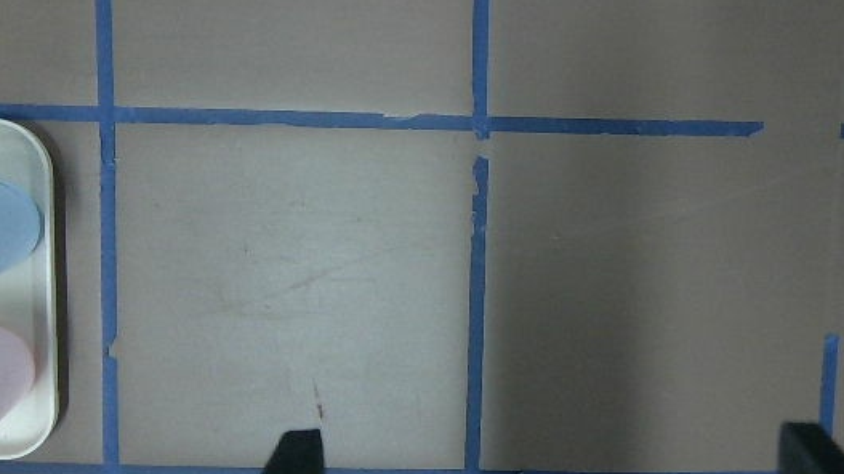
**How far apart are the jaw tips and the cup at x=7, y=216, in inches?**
Something like 16.3 in.

